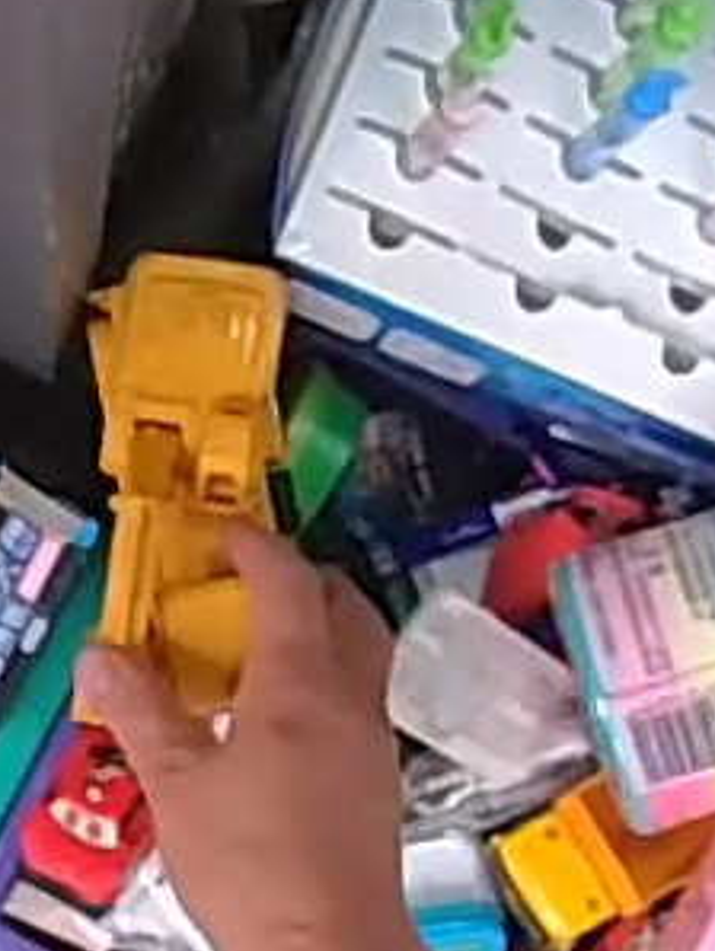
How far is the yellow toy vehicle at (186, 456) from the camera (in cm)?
56.5
